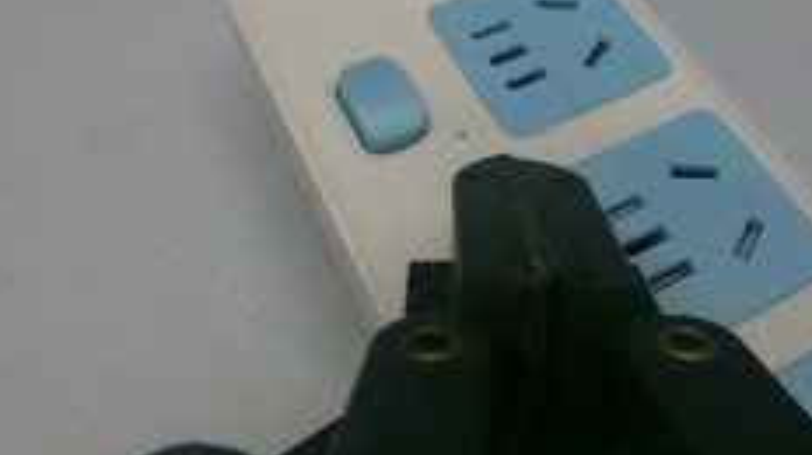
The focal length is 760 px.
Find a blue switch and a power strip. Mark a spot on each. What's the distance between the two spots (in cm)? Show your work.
Blue switch: pixel (379, 96), depth ≈ 12.6 cm
Power strip: pixel (456, 43), depth ≈ 13.5 cm
Gap across the image ≈ 1.7 cm
Depth gap = 13.5 - 12.6 = 0.9 cm
Straight-line distance = √(gap across the image² + depth gap²) = √(1.7² + 0.9²) = 1.9 cm
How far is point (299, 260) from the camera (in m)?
0.145
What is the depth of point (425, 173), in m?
0.121
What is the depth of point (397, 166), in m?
0.122
